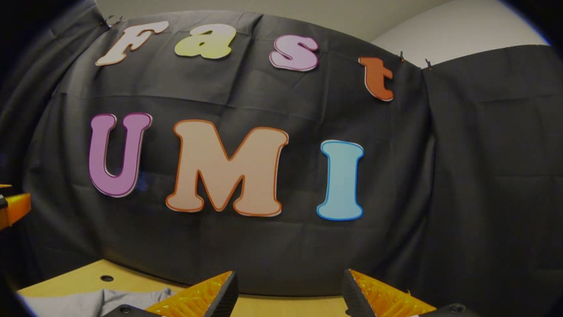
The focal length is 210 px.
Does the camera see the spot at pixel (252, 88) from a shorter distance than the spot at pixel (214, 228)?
No
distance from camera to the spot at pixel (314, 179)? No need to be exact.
That's 701 millimeters.
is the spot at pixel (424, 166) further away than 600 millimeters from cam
Yes
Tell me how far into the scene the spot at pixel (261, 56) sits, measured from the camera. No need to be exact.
Its depth is about 791 millimeters.
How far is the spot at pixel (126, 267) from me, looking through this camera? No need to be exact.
I'd estimate 534 millimeters.
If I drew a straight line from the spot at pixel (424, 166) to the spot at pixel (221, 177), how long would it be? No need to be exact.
Just about 857 millimeters.
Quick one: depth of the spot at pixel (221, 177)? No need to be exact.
Roughly 641 millimeters from the viewpoint.
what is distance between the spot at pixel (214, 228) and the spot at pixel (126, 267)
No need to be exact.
Roughly 452 millimeters.
